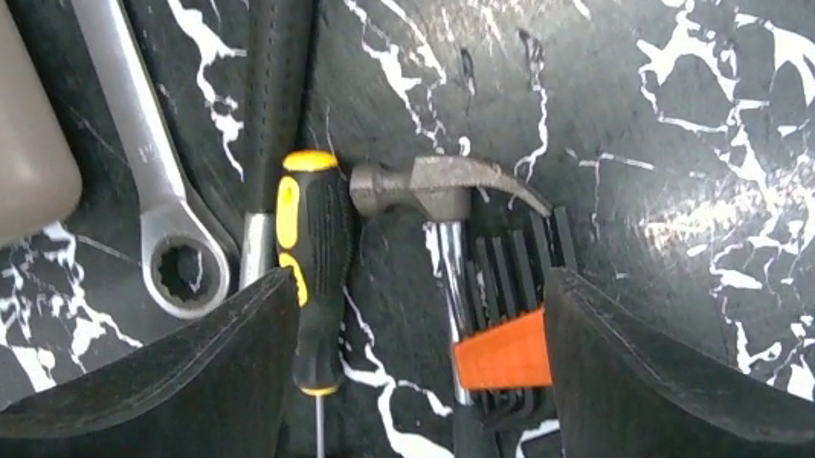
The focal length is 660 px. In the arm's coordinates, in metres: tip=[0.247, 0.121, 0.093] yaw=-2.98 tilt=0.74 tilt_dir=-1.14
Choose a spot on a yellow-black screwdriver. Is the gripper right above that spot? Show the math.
Yellow-black screwdriver: pixel (315, 217)
Where the gripper would land: (469, 220)
Gap right in the image ≈ -0.047 m
Gap up in the image ≈ 0.002 m
Image right, in the arm's axes = (cos(yaw), sin(yaw)) = (cos(-2.98), sin(-2.98)) = (-0.987, -0.161)
Image up, in the arm's axes = (-sin(yaw), cos(yaw)) = (0.161, -0.987)
Move = gap right × image right + gap up × image up = -0.047 × (-0.987, -0.161) + 0.002 × (0.161, -0.987) = (0.047, 0.006) m
Goal = tip + move = (0.247, 0.121) + (0.047, 0.006) = (0.294, 0.127) m
Length of the move = √(0.047² + 0.006²) = 0.047 m
Lined up (within 0.02 m)? 0.047 ≥ 0.02, so no
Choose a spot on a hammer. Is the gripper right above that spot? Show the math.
Hammer: pixel (432, 187)
Where the gripper would land: (469, 220)
Gap right in the image ≈ -0.010 m
Gap up in the image ≈ 0.012 m
Image right, in the arm's axes = (cos(yaw), sin(yaw)) = (cos(-2.98), sin(-2.98)) = (-0.987, -0.161)
Image up, in the arm's axes = (-sin(yaw), cos(yaw)) = (0.161, -0.987)
Move = gap right × image right + gap up × image up = -0.010 × (-0.987, -0.161) + 0.012 × (0.161, -0.987) = (0.012, -0.010) m
Goal = tip + move = (0.247, 0.121) + (0.012, -0.010) = (0.259, 0.111) m
Length of the move = √(0.012² + (-0.010)²) = 0.016 m
Lined up (within 0.02 m)? 0.016 < 0.02, so yes
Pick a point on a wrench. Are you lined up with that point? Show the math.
Wrench: pixel (185, 235)
Where the gripper would land: (469, 220)
Gap right in the image ≈ -0.103 m
Gap up in the image ≈ -0.010 m
Image right, in the arm's axes = (cos(yaw), sin(yaw)) = (cos(-2.98), sin(-2.98)) = (-0.987, -0.161)
Image up, in the arm's axes = (-sin(yaw), cos(yaw)) = (0.161, -0.987)
Move = gap right × image right + gap up × image up = -0.103 × (-0.987, -0.161) + (-0.010) × (0.161, -0.987) = (0.100, 0.026) m
Goal = tip + move = (0.247, 0.121) + (0.100, 0.026) = (0.347, 0.147) m
Length of the move = √(0.100² + 0.026²) = 0.103 m
Lined up (within 0.02 m)? 0.103 ≥ 0.02, so no
